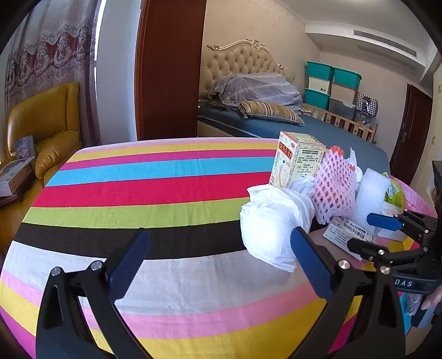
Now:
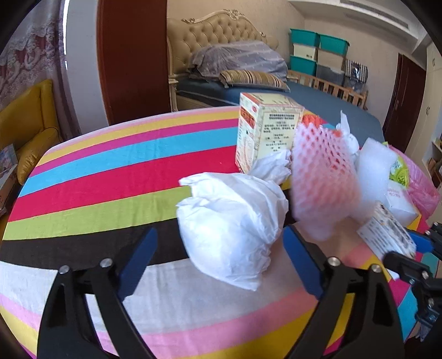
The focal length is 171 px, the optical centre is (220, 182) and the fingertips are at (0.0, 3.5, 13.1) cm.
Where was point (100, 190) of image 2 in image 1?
[148, 194]
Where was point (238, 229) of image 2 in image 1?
[287, 221]
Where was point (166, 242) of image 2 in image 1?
[221, 238]
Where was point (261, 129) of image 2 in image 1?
[296, 160]
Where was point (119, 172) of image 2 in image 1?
[167, 181]
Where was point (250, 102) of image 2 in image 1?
[289, 139]
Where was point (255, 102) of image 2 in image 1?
[293, 140]
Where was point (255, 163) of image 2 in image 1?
[289, 184]
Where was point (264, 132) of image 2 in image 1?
[297, 163]
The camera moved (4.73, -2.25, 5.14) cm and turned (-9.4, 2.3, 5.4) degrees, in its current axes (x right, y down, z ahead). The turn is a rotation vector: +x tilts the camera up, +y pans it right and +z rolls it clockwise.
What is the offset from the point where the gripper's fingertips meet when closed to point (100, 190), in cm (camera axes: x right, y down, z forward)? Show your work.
Same point in image 1: (148, 194)
Lens distortion: too large to triangulate
Depth: about 18.9 cm
Right of the camera: about -16.3 cm
Down from the camera: about 1.1 cm
Offset = (right, down, depth) - fingertips = (-16.3, 1.1, 18.9) - (0.0, 3.5, 13.1) = (-16.3, -2.4, 5.8) cm
Would the fingertips close on that exact spot? no
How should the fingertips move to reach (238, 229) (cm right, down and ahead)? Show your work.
Same point in image 1: (287, 221)
Lens distortion: too large to triangulate
Depth: about 10.2 cm
Right of the camera = (x - centre x) * depth / focal length = (238 - 220) * 10.2 / 171 = 1.1 cm
Down from the camera = (y - centre y) * depth / focal length = (229 - 182) * 10.2 / 171 = 2.8 cm
Offset = (right, down, depth) - fingertips = (1.1, 2.8, 10.2) - (0.0, 3.5, 13.1) = (1.1, -0.7, -2.9) cm
Would the fingertips close on that exact spot? maybe
